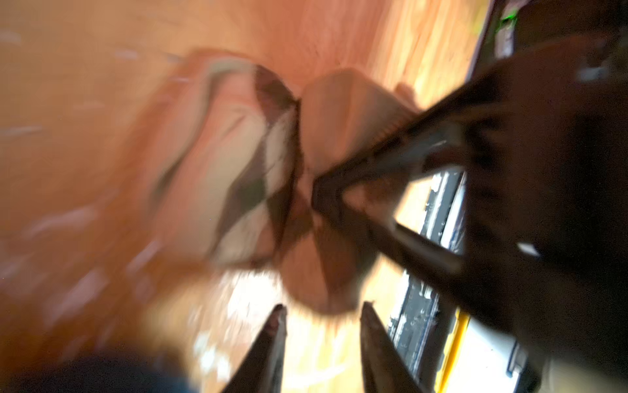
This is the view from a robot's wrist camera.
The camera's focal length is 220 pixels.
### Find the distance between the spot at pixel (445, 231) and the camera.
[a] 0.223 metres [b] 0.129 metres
[a] 0.223 metres

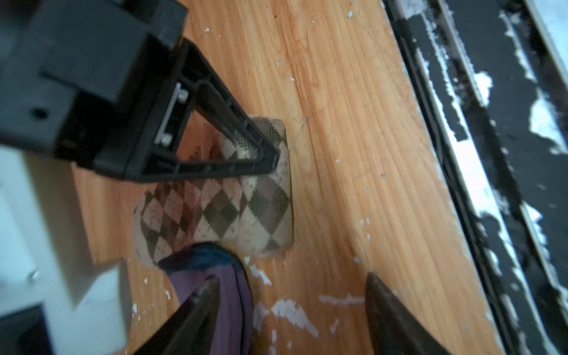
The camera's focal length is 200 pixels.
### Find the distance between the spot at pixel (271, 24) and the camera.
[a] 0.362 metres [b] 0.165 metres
[b] 0.165 metres

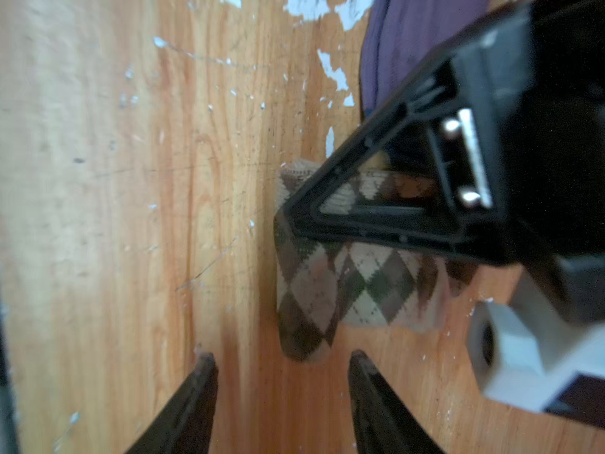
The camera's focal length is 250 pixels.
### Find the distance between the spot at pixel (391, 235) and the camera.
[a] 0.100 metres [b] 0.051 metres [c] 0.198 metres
[a] 0.100 metres

